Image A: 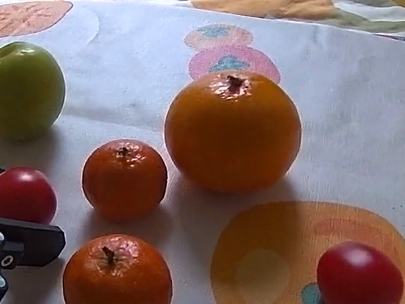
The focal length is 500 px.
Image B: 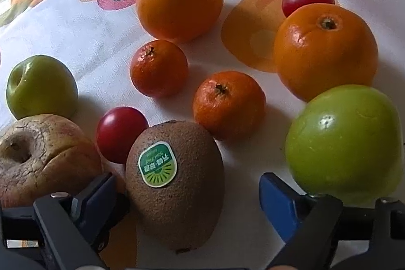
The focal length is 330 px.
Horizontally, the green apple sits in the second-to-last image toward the left.
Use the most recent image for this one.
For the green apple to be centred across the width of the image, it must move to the left.
